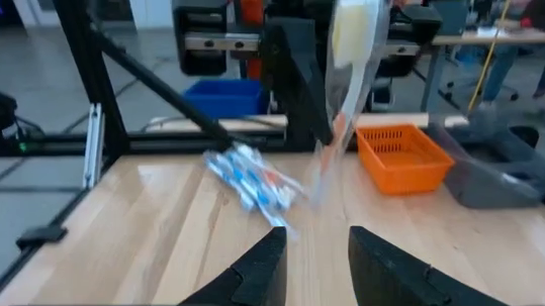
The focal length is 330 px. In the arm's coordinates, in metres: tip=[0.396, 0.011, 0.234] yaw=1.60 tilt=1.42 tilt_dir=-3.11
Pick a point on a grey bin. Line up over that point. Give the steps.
Grey bin: pixel (502, 177)
Where the gripper would land: below the image
Gap right in the image ≈ 0.286 m
Gap up in the image ≈ 0.311 m
Image right, in the arm's axes = (cos(yaw), sin(yaw)) = (cos(1.60), sin(1.60)) = (-0.029, 1.000)
Image up, in the arm's axes = (-sin(yaw), cos(yaw)) = (-1.000, -0.029)
Move = gap right * image right + gap up * image up = 0.286 * (-0.029, 1.000) + 0.311 * (-1.000, -0.029) = (-0.319, 0.277) m
New position = tip + move = (0.396, 0.011) + (-0.319, 0.277) = (0.077, 0.288) m
Length of the move = sqrt((-0.319)^2 + 0.277^2) = 0.422 m
Already lined up (within 0.02 m)? 0.422 >= 0.02, so no
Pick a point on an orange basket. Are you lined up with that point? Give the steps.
Orange basket: pixel (415, 170)
Where the gripper would land: below the image
Gap right in the image ≈ 0.176 m
Gap up in the image ≈ 0.343 m
Image right, in the arm's axes = (cos(yaw), sin(yaw)) = (cos(1.60), sin(1.60)) = (-0.029, 1.000)
Image up, in the arm's axes = (-sin(yaw), cos(yaw)) = (-1.000, -0.029)
Move = gap right * image right + gap up * image up = 0.176 * (-0.029, 1.000) + 0.343 * (-1.000, -0.029) = (-0.348, 0.166) m
New position = tip + move = (0.396, 0.011) + (-0.348, 0.166) = (0.048, 0.177) m
Length of the move = sqrt((-0.348)^2 + 0.166^2) = 0.386 m
Lined up (within 0.02 m)? 0.386 >= 0.02, so no
